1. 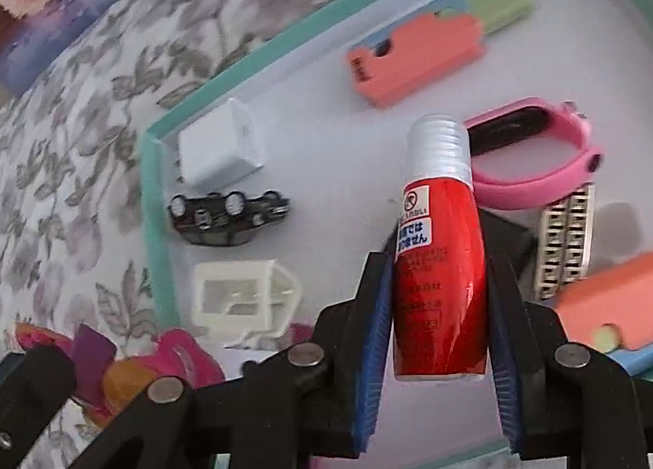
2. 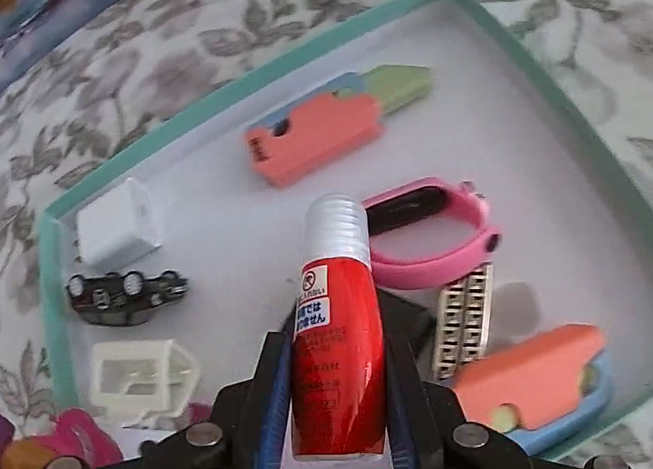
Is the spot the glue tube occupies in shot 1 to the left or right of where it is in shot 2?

Right.

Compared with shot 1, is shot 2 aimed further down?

No.

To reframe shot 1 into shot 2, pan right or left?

Right.

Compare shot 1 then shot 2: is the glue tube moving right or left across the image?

Left.

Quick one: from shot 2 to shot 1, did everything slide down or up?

Up.

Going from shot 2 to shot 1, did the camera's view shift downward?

Yes.

